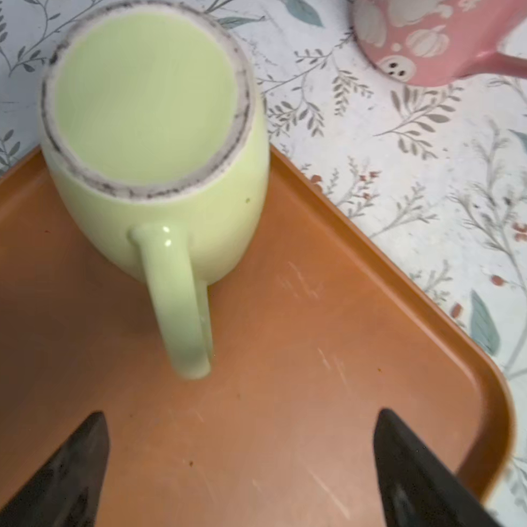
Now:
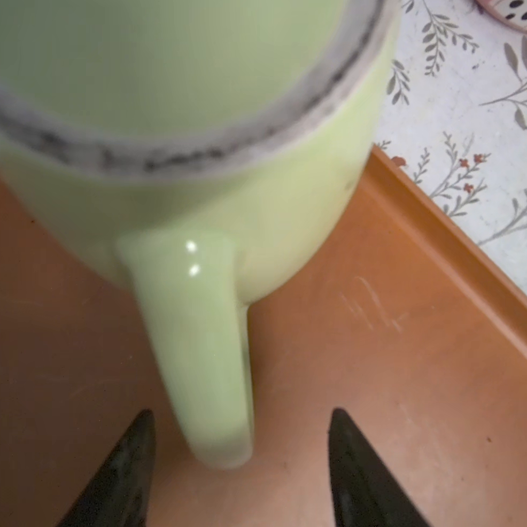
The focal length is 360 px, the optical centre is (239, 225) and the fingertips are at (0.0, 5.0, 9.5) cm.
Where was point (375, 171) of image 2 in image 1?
[297, 187]
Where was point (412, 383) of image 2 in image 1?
[326, 334]
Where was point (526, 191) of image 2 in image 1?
[406, 196]
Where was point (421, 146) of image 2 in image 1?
[333, 166]
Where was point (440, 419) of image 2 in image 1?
[345, 357]
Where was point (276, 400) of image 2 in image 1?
[231, 350]
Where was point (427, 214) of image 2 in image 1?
[333, 216]
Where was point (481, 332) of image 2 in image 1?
[374, 297]
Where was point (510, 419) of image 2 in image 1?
[394, 355]
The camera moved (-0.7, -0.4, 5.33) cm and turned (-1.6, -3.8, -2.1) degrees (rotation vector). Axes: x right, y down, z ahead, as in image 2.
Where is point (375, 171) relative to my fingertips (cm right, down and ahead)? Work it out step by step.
Same point in image 1: (297, 187)
Lens distortion: small
Corrected for the turn = (297, 187) rotated by (1.6, 3.8, 2.1) degrees = (324, 179)
Shift in x = 324 - 375 = -51 px
Pixels from centre = 324 - 239 = 85 px
Depth = (focal length · move right - pixels from centre · move ahead) / shift = (360 · (-0.7) - 85 · 5.33) / (-51) = (-252 - 453.05) / (-51) = -705.05 / (-51) = 13.8 cm
Right of the camera ≈ 5.2 cm
Down from the camera ≈ -1.9 cm
From the fingertips = (right, down, depth) - fingertips = (5.2, -1.9, 13.8) - (0.0, 5.0, 9.5) = (5.2, -6.9, 4.3) cm
Between the fingers? no
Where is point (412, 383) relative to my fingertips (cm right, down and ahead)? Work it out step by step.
Same point in image 1: (326, 334)
Lens distortion: small
Corrected for the turn = (326, 334) rotated by (1.6, 3.8, 2.1) degrees = (347, 329)
Shift in x = 347 - 412 = -65 px
Pixels from centre = 347 - 239 = 108 px
Depth = (focal length · move right - pixels from centre · move ahead) / shift = (360 · (-0.7) - 108 · 5.33) / (-65) = (-252 - 575.64) / (-65) = -827.64 / (-65) = 12.7 cm
Right of the camera ≈ 6.1 cm
Down from the camera ≈ 5.2 cm
From the fingertips = (right, down, depth) - fingertips = (6.1, 5.2, 12.7) - (0.0, 5.0, 9.5) = (6.1, 0.2, 3.2) cm
Between the fingers? no
